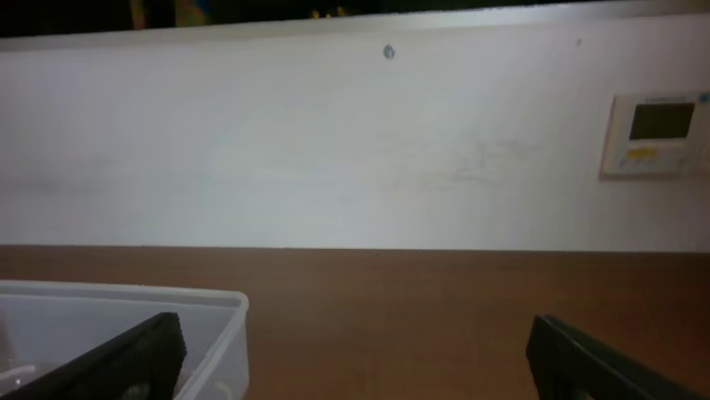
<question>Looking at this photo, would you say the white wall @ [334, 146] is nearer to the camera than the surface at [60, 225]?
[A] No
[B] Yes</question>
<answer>[B] Yes</answer>
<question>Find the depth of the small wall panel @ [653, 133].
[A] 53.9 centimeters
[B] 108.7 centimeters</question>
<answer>[A] 53.9 centimeters</answer>
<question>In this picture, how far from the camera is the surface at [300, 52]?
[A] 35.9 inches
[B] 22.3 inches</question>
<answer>[B] 22.3 inches</answer>
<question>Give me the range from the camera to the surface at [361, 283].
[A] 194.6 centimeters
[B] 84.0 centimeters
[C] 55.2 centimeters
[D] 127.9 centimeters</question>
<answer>[C] 55.2 centimeters</answer>
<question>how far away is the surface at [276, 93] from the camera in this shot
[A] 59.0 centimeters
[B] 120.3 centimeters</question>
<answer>[A] 59.0 centimeters</answer>
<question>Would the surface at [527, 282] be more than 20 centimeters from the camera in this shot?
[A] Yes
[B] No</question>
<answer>[A] Yes</answer>
